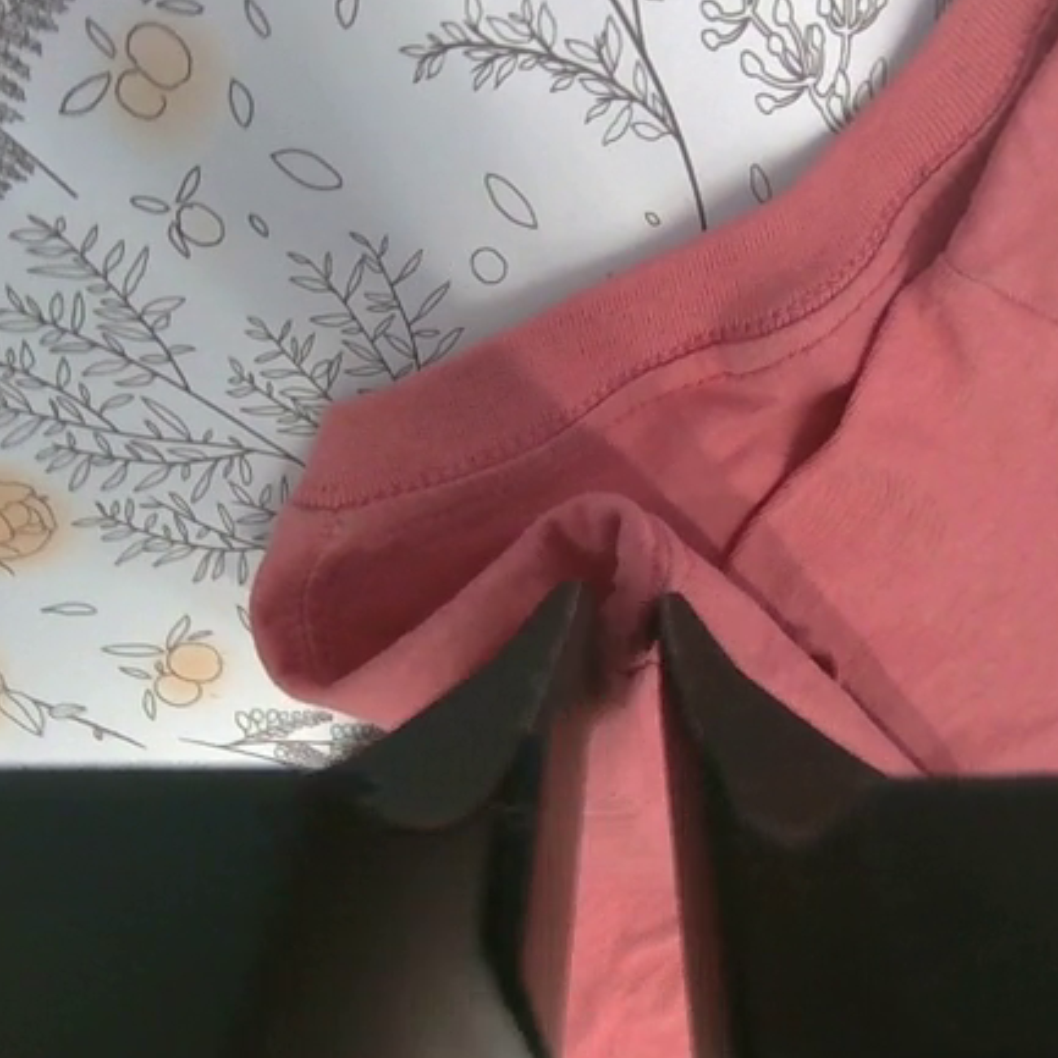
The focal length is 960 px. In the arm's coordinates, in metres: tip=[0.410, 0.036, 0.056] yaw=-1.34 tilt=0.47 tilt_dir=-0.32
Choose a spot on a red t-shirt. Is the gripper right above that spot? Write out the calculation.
Red t-shirt: pixel (1017, 436)
Where the gripper would land: (589, 544)
Gap right in the image ≈ 0.091 m
Gap up in the image ≈ 0.005 m
Image right, in the arm's axes = (cos(yaw), sin(yaw)) = (cos(-1.34), sin(-1.34)) = (0.229, -0.973)
Image up, in the arm's axes = (-sin(yaw), cos(yaw)) = (0.973, 0.229)
Move = gap right · image right + gap up · image up = 0.091 · (0.229, -0.973) + 0.005 · (0.973, 0.229) = (0.026, -0.087) m
Target = tip + move = (0.410, 0.036) + (0.026, -0.087) = (0.436, -0.051) m
Distance to move = √(0.026² + (-0.087)²) = 0.091 m
Lined up (within 0.02 m)? 0.091 ≥ 0.02, so no
